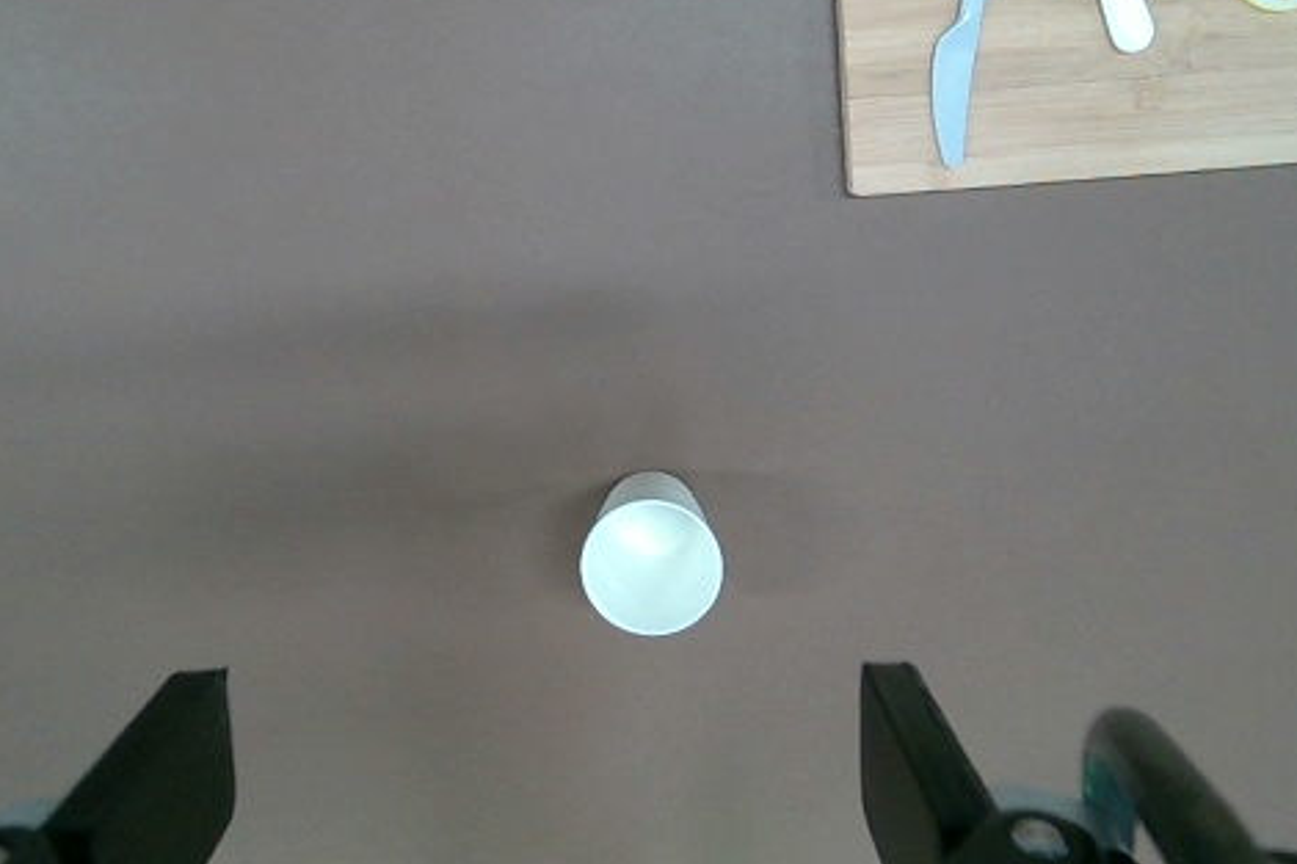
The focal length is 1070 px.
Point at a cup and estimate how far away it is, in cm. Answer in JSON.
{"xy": [649, 558], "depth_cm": 57.8}
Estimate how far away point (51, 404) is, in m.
0.658
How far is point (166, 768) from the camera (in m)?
0.127
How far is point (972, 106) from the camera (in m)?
0.606
